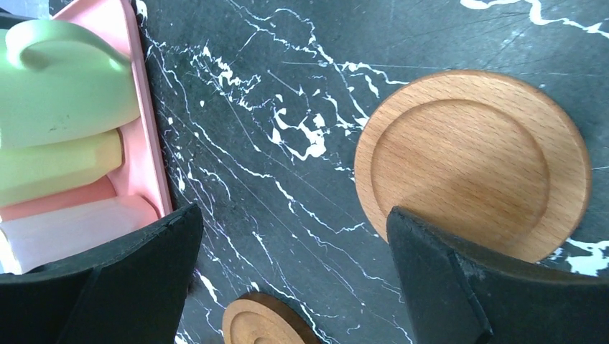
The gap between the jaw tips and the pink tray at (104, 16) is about twenty-seven centimetres.
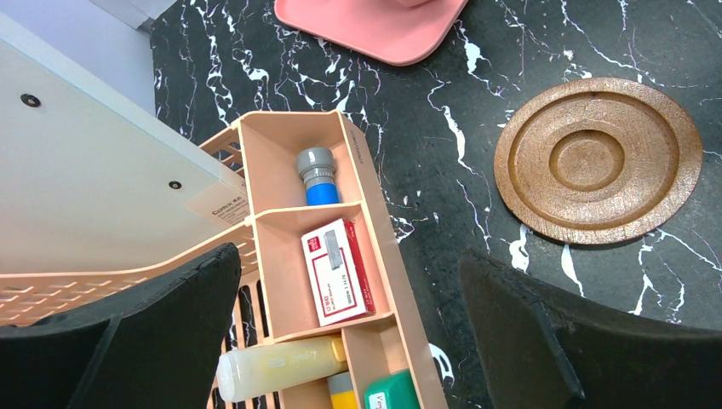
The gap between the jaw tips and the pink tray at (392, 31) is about twenty-six centimetres.
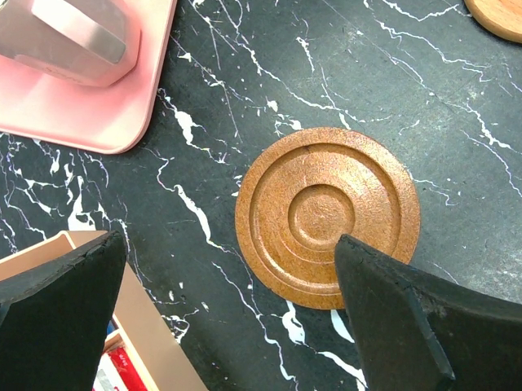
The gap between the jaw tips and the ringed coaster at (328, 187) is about nine centimetres.
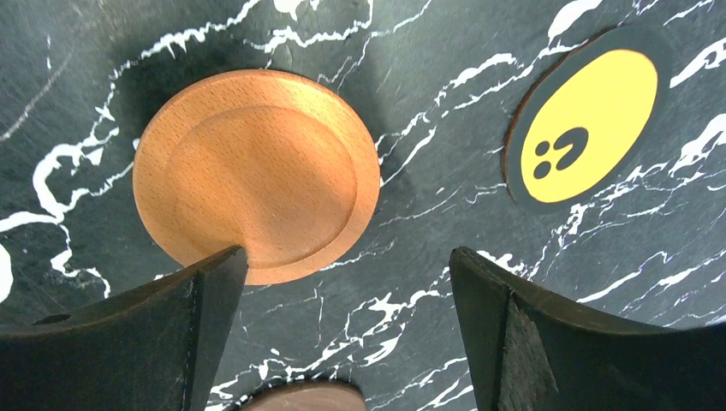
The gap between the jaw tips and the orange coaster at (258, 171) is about five centimetres.
